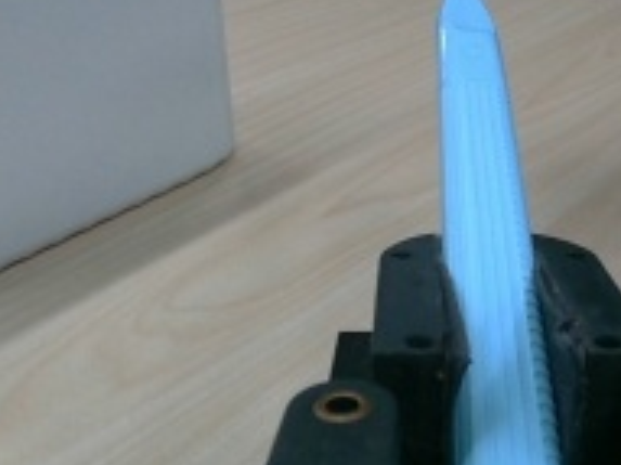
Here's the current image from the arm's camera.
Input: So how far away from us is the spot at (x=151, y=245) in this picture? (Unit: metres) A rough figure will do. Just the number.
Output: 0.26
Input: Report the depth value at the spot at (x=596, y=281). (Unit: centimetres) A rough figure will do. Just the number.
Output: 7
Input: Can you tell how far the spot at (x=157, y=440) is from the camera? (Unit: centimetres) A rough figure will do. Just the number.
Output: 19
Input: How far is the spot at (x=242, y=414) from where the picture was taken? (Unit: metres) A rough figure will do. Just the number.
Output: 0.19
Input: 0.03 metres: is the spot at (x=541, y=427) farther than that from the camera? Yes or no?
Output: yes
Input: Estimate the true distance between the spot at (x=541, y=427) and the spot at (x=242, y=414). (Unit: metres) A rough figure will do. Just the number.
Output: 0.14
